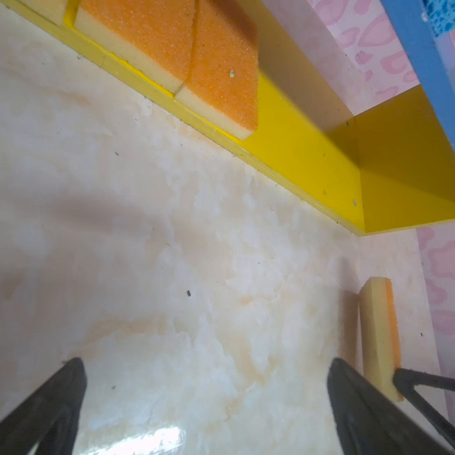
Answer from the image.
Q1. Which side edge of the image does the orange sponge at <217, 92> fail to be nearer to than the blue sponge at <450, 13>, left or right?
A1. right

Q2. To stop the blue sponge at <450, 13> from being pushed sideways into the orange sponge at <217, 92>, which side of the blue sponge at <450, 13> should a stopper go on, right or left, as the camera sees it?
A2. left

